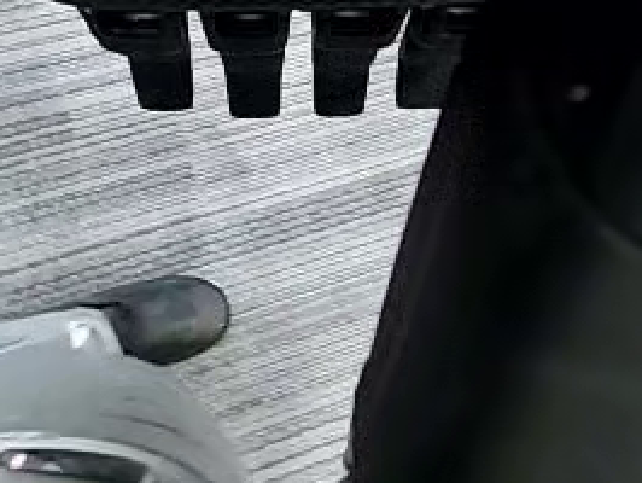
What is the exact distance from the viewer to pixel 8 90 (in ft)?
1.854

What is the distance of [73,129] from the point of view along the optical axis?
57.3 centimetres

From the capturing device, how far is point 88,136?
57.6cm

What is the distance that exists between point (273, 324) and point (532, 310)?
1.784 feet

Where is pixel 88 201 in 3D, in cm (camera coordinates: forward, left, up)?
(57.0, 18.4, 3.2)

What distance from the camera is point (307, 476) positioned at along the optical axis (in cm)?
58.8

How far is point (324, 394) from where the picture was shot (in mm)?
599

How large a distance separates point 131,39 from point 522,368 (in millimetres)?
92

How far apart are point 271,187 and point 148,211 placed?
103 mm

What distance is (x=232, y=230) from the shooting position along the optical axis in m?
0.595

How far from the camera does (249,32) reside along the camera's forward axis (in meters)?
0.129

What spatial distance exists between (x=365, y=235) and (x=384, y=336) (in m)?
0.550

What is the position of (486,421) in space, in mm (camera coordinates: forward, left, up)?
(62, -14, -15)

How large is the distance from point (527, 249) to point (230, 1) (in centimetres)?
5.1

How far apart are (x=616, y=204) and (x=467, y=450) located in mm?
25

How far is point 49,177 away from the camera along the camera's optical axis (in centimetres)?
56.6

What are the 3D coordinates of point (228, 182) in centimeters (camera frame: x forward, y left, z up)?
(59.8, 7.6, 4.9)

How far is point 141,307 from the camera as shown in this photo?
21.70 inches
